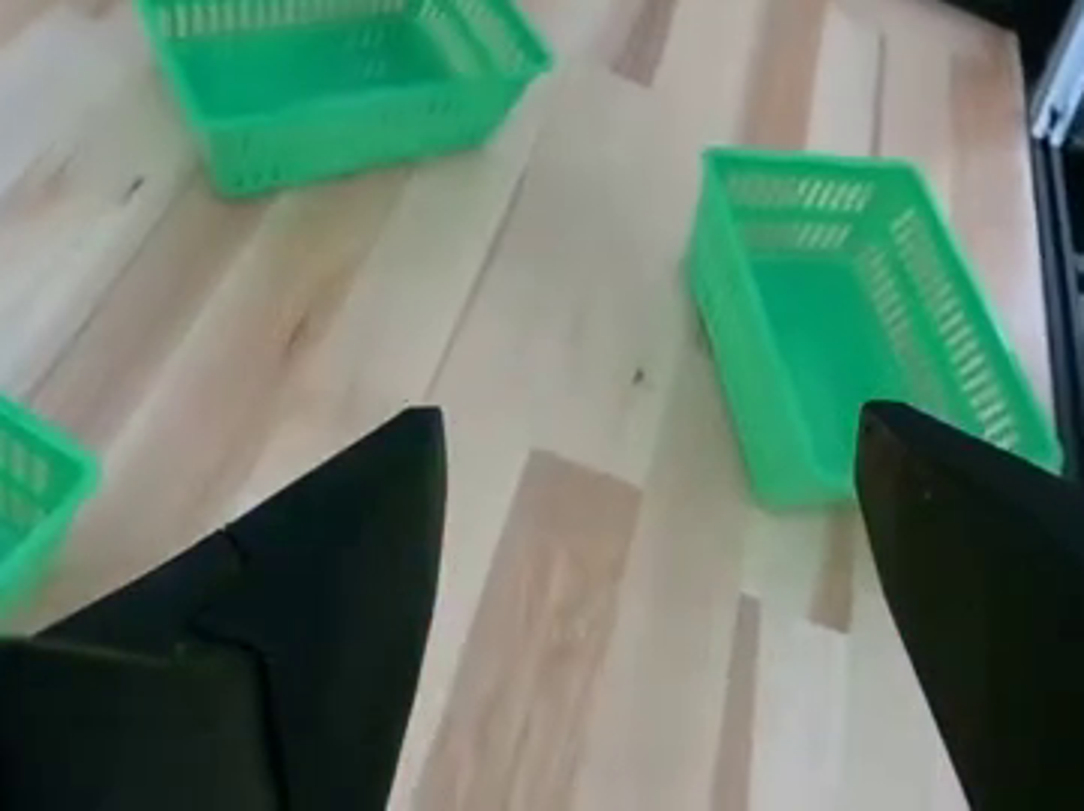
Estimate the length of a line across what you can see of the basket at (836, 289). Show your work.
Actual span ≈ 11.6 cm
Edges: (714, 362), (973, 285)
Apparent span = √((973 − 714)² + (362 − 285)²) = 270 px
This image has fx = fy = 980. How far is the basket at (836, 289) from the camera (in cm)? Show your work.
Distance from the camera = focal length × actual span / apparent span = 980 × 11.6 / 270 = 42.1 cm
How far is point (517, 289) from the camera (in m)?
0.408
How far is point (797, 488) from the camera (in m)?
0.357
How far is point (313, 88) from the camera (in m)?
0.441
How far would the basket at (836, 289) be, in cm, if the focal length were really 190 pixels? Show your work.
Distance from the camera = focal length × actual span / apparent span = 190 × 11.6 / 270 = 8.2 cm
